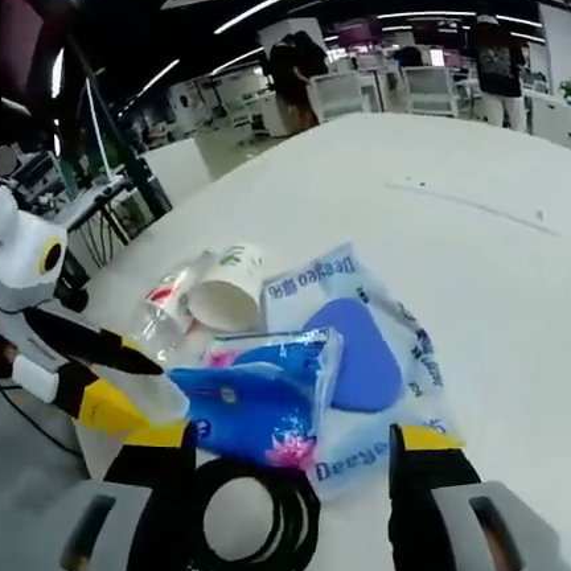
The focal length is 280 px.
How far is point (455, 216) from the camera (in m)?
0.315
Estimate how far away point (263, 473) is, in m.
0.176
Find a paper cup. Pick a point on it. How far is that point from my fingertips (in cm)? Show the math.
Where the fingertips would meet: pixel (311, 418), depth ~ 12.8 cm
Paper cup: pixel (225, 302), depth ~ 26.2 cm
Forward = object depth - fingertip depth = 26.2 - 12.8 = 13.4 cm
Right of the fingertips ~ -7.2 cm
Down from the fingertips ~ -5.7 cm
Distance = sqrt(forward**2 + right**2 + down**2) = sqrt(13.4**2 + (-7.2)**2 + (-5.7)**2) = 16.2 cm
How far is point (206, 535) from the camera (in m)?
0.149
